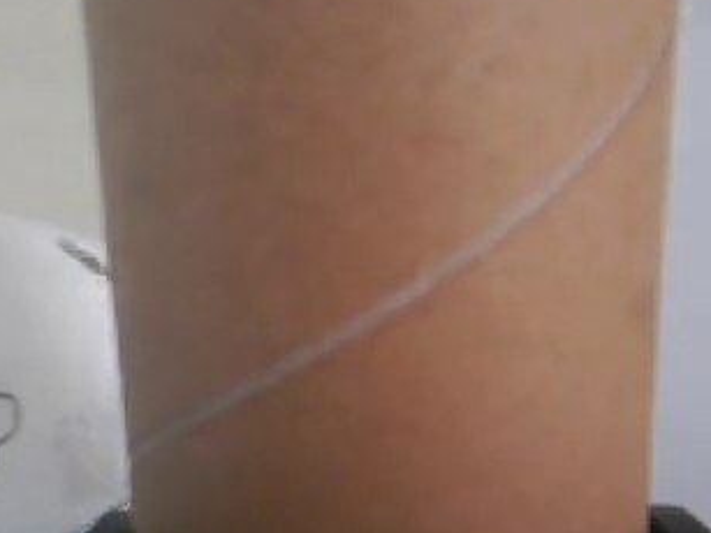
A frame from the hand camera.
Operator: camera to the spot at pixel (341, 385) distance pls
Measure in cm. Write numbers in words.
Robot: Nine centimetres
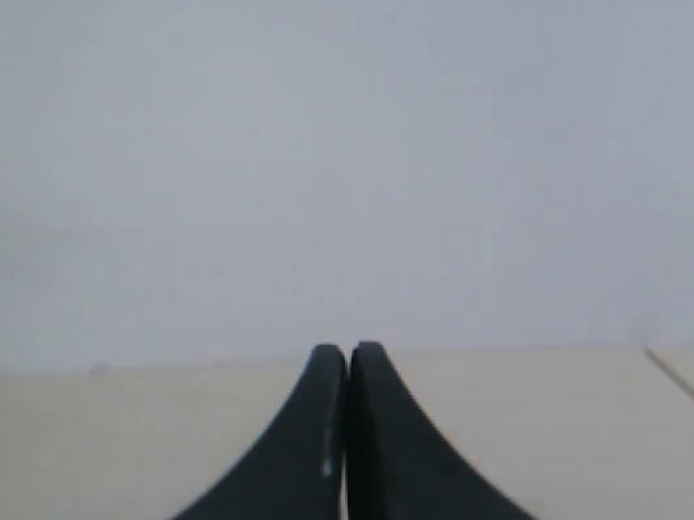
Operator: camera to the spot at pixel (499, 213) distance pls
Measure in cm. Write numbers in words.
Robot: Sixty-seven centimetres
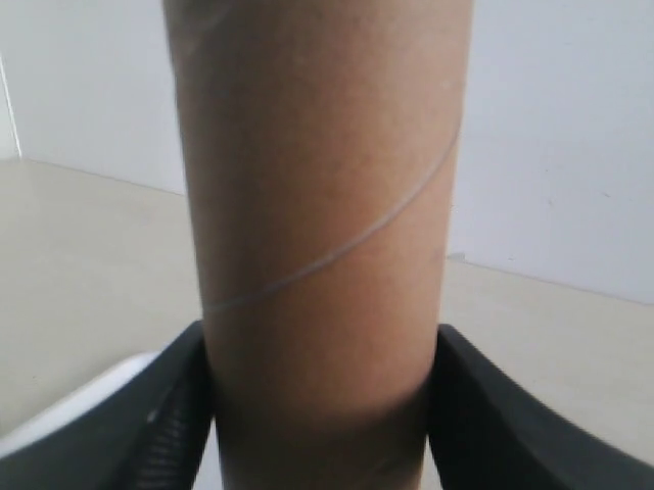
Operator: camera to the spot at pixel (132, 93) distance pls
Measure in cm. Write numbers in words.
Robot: Seventy-four centimetres
